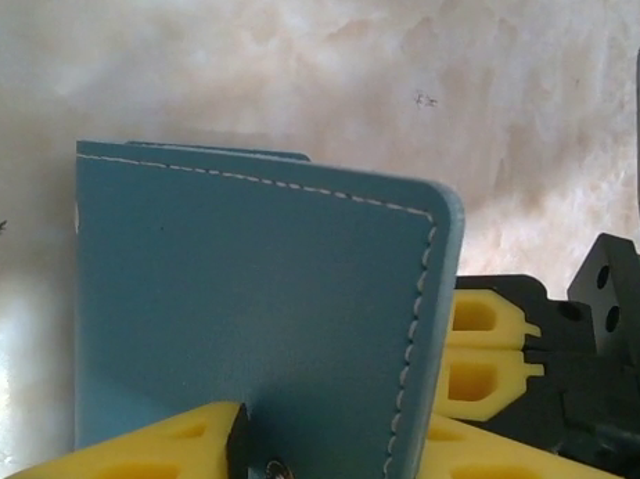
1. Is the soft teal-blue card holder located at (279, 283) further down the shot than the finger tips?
No.
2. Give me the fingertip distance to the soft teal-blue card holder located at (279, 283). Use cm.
3.0 centimetres.
